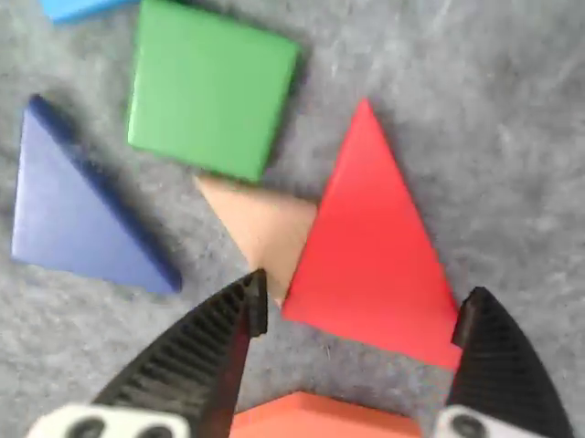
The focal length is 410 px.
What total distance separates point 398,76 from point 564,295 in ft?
0.283

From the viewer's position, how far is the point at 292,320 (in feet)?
0.410

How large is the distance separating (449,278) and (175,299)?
8.7 cm

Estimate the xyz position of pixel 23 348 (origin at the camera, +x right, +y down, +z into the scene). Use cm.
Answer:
(-9.3, 4.7, 14.6)

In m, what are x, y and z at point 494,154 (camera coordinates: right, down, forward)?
(0.054, -0.016, 0.109)

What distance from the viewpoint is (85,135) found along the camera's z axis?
0.366 feet

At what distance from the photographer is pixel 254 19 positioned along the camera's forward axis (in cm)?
9.7

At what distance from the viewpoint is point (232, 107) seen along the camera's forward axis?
9.8 centimetres

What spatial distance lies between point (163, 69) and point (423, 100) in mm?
63

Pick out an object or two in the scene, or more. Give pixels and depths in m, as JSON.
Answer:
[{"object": "tan triangle", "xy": [260, 224], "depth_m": 0.117}, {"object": "red triangle", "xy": [370, 255], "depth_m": 0.113}]

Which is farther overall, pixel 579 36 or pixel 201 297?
pixel 201 297

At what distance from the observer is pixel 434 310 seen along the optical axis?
119 mm

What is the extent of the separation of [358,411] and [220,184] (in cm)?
9.6

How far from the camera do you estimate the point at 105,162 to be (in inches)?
4.55

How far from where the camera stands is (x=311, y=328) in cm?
13.9

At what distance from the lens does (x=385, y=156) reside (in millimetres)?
101

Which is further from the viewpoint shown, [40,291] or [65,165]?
[40,291]
